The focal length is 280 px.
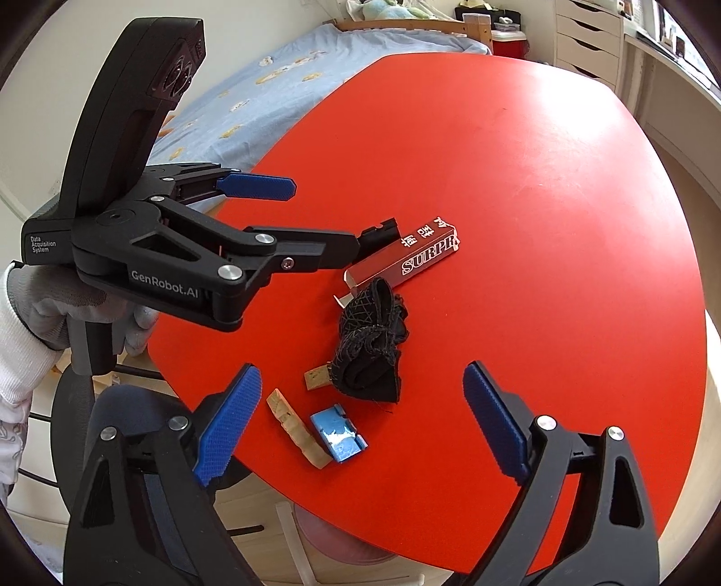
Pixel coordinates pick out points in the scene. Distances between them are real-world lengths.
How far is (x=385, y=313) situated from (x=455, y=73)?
0.449m

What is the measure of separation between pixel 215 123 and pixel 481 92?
0.865 metres

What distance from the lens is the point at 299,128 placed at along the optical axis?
0.346 meters

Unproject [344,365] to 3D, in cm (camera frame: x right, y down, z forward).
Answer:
(-0.7, 3.5, 13.0)

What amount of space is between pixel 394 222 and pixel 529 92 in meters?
0.346

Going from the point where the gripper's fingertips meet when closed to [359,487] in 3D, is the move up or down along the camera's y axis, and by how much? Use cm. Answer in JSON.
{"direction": "down", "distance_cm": 7.4}

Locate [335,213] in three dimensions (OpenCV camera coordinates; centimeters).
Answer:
(-2.1, -6.8, 23.5)

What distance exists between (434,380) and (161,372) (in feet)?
0.793

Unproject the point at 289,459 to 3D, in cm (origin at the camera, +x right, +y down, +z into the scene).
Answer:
(-4.4, 10.4, 14.7)

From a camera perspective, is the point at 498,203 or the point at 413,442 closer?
the point at 413,442

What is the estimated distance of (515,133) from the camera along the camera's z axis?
22.9 cm

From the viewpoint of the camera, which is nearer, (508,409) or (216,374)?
(508,409)

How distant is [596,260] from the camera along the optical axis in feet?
0.483

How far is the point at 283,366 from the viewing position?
0.180m

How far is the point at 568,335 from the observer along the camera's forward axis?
13.5cm

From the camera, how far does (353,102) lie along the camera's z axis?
1.141 ft

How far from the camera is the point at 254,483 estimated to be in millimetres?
562

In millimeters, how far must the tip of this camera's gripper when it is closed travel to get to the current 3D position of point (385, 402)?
37

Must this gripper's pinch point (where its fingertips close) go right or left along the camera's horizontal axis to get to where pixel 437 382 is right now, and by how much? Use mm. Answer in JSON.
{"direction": "right", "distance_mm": 44}

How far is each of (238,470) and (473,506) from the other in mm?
341

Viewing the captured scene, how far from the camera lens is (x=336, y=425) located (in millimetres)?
143

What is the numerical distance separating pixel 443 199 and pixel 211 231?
18.0cm

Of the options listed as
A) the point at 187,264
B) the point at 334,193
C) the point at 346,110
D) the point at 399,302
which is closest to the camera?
the point at 187,264

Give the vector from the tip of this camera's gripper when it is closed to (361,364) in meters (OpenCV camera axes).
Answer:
(0.000, -0.001, 0.002)

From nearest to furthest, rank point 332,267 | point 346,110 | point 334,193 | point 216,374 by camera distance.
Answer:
point 332,267 < point 216,374 < point 334,193 < point 346,110

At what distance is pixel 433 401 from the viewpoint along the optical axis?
0.144m

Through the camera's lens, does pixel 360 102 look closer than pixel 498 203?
No
